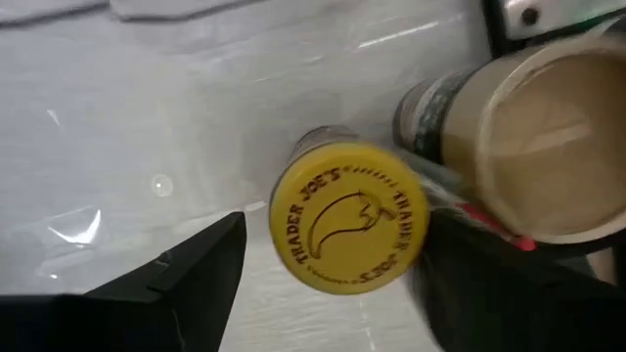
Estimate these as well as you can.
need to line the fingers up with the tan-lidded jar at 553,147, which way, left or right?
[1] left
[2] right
2
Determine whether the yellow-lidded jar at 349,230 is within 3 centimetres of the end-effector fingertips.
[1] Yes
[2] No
1
